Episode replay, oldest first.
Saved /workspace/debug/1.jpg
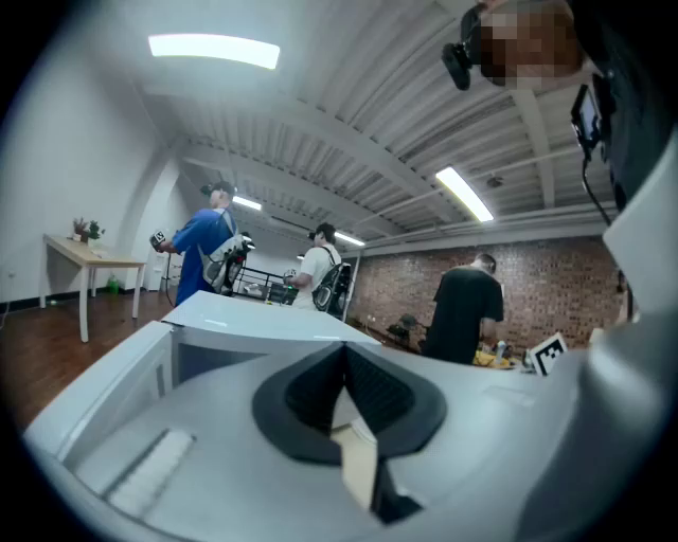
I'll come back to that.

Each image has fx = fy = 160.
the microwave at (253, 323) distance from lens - 0.8 ft
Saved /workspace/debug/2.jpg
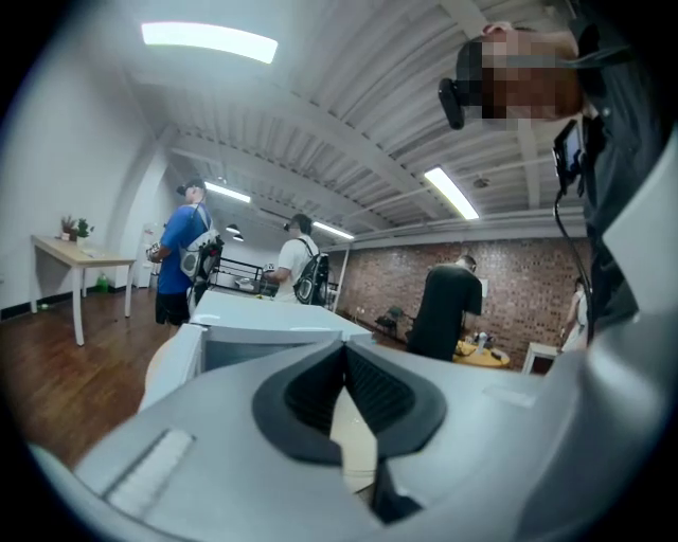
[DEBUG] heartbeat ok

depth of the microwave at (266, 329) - 0.9 ft
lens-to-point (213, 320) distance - 0.7 ft
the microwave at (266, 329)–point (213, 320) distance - 0.3 ft
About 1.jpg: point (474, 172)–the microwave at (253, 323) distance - 8.7 ft
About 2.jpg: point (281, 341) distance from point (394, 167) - 7.8 ft
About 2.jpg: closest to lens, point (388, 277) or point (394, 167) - point (394, 167)
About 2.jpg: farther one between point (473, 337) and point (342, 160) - point (342, 160)
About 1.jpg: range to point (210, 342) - 0.6 ft
